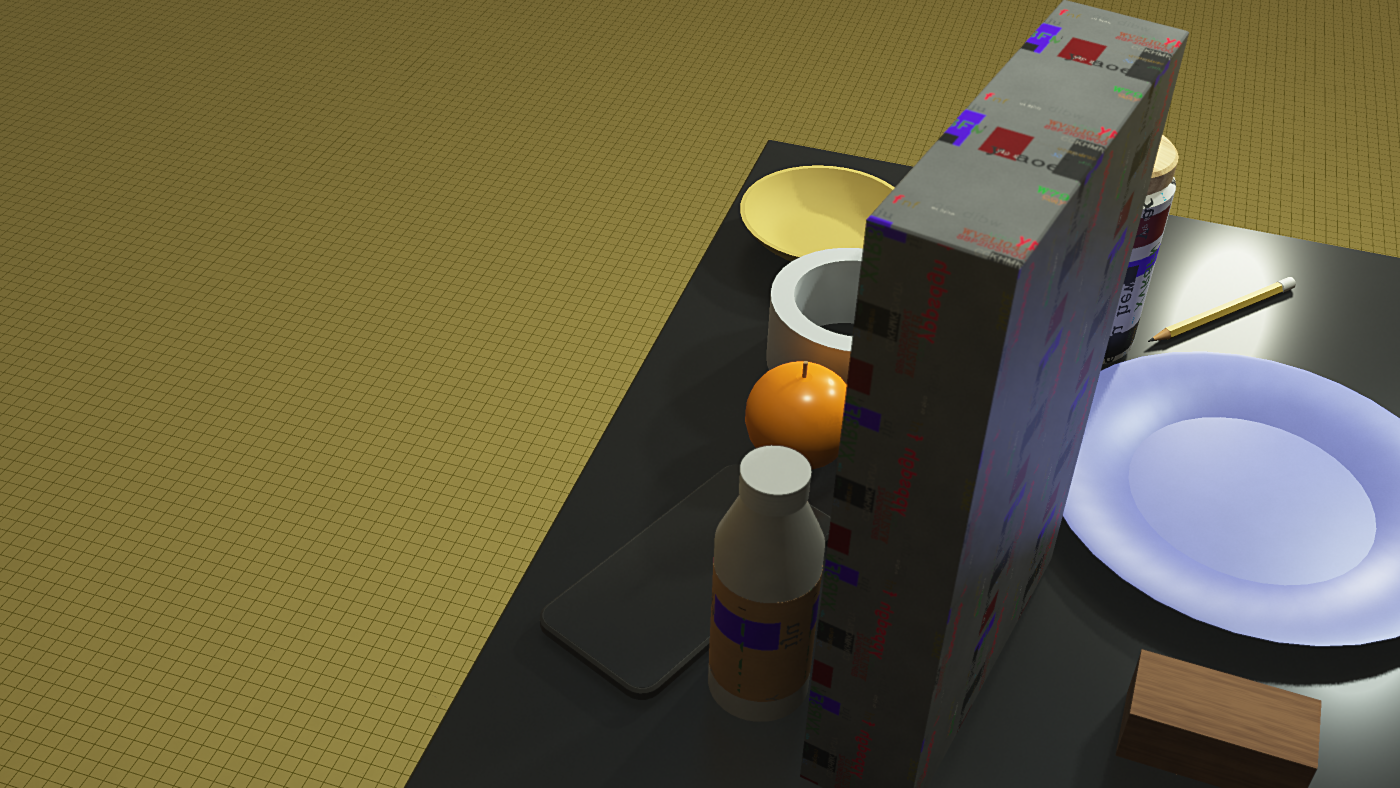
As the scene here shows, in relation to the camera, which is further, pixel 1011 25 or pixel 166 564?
pixel 1011 25

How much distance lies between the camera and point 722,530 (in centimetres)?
64.4

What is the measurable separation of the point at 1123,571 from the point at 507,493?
1.25 m

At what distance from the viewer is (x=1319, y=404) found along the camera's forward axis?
86.6 cm

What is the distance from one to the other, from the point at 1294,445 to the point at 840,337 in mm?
269

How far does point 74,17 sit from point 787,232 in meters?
2.37

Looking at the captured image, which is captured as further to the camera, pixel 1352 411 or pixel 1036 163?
pixel 1352 411

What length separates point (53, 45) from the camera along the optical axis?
280.2 cm

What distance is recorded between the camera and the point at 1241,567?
2.538 ft

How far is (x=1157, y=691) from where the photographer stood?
0.68 meters

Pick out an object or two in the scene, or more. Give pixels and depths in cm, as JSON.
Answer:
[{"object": "bottle", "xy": [765, 589], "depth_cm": 63.5}, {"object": "box", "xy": [976, 385], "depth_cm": 49.1}]

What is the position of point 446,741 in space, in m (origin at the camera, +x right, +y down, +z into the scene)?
(-0.117, 0.160, 0.681)

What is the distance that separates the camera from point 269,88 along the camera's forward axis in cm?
269.9

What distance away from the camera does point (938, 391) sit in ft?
1.64

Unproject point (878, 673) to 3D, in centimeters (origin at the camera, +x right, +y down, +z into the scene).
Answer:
(7.3, 11.4, 60.1)

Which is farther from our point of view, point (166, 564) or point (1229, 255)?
point (166, 564)

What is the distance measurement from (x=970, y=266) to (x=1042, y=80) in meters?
0.12

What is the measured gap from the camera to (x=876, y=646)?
23.32 inches
